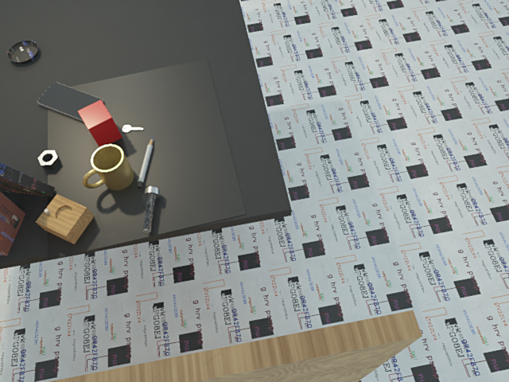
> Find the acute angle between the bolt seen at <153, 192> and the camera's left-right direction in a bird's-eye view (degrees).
~89 deg
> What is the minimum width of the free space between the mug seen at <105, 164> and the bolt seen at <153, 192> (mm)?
~48mm
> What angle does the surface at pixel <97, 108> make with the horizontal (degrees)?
~0 deg
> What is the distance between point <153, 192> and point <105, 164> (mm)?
~137mm
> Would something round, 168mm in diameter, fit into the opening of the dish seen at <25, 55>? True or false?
False
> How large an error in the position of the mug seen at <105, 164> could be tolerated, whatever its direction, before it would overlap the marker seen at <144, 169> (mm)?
~14mm
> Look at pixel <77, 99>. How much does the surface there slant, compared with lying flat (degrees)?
~0 deg
